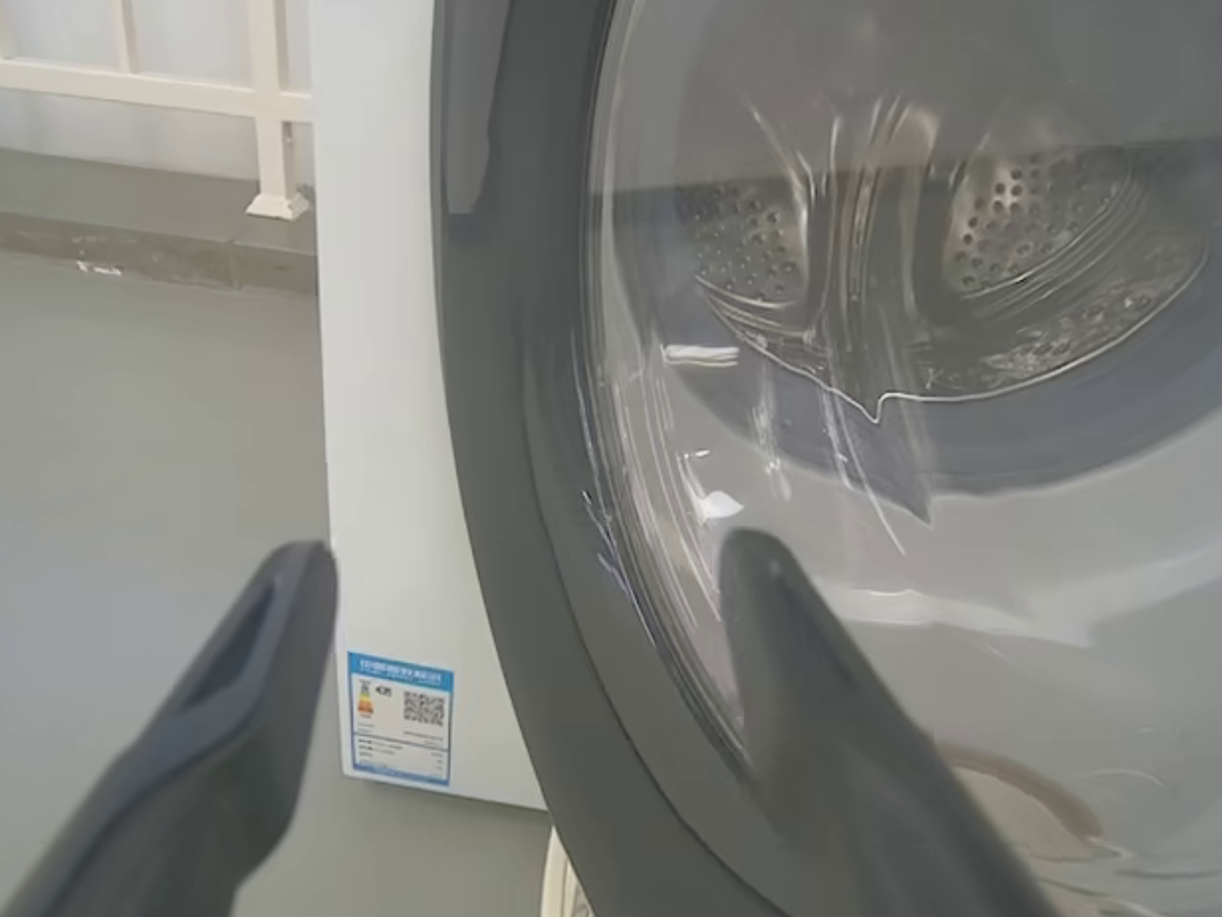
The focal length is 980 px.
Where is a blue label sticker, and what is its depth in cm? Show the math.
Pixel: (399, 695)
Edges: (350, 717), (451, 722)
Size in the image = √((451 - 350)² + (722 - 717)²) = 101 px
True size ≈ 6.7 cm
Distance from the camera = focal length · true size / size in the image = 980 · 6.7 / 101 = 65.0 cm
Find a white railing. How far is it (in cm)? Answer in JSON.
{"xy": [169, 94], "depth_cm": 108.5}
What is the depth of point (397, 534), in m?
0.540
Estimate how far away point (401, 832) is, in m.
0.624
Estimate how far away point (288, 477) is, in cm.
88.4
